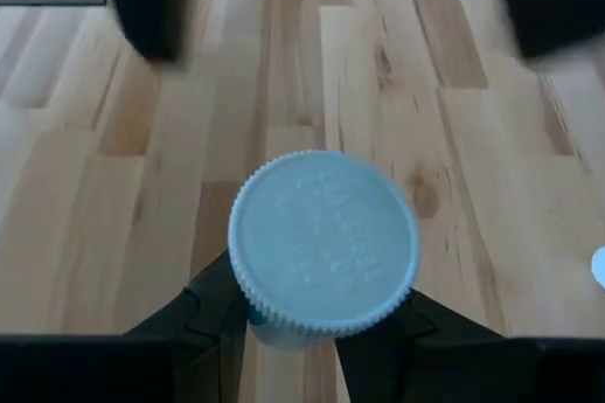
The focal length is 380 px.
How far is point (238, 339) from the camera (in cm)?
7.5
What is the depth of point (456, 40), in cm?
32.5
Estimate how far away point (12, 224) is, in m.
0.253
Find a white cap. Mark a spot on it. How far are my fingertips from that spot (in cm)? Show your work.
Where the fingertips would meet: at (293, 262), depth ≈ 11.0 cm
White cap: at (324, 238), depth ≈ 6.7 cm
Forward = object depth - fingertip depth = 6.7 - 11.0 = -4.3 cm
Right of the fingertips ≈ 0.1 cm
Down from the fingertips ≈ -1.2 cm
Distance = √(forward² + right² + down²) = √((-4.3)² + 0.1² + (-1.2)²) = 4.5 cm
